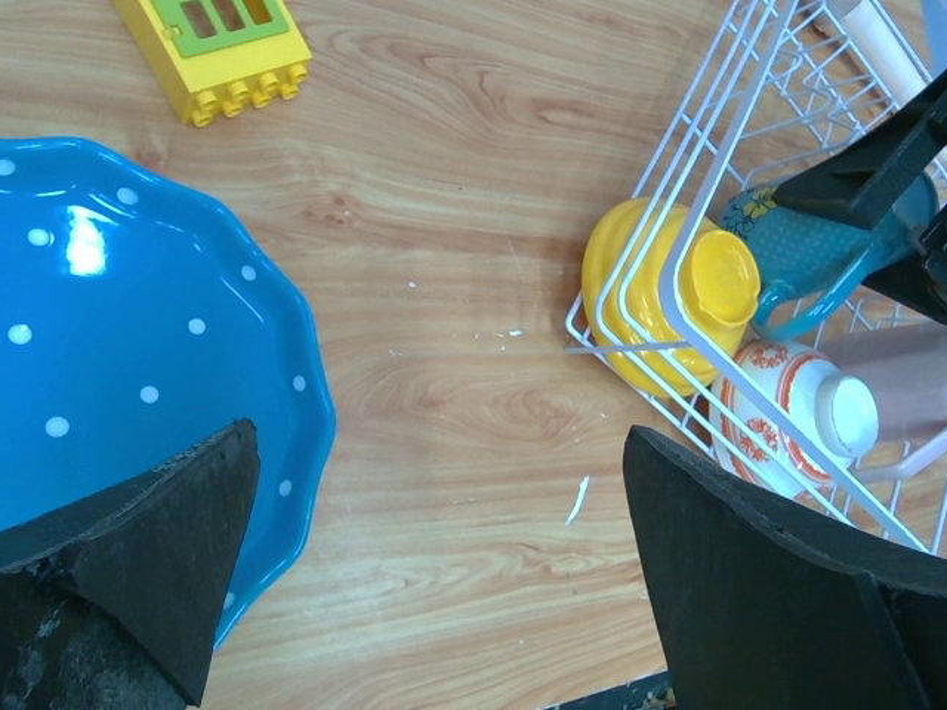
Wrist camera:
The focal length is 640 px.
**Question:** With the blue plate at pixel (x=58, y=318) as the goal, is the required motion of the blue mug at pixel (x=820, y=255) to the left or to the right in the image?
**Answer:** Left.

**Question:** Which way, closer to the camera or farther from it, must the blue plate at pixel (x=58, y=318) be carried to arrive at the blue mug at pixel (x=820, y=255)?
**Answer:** Farther.

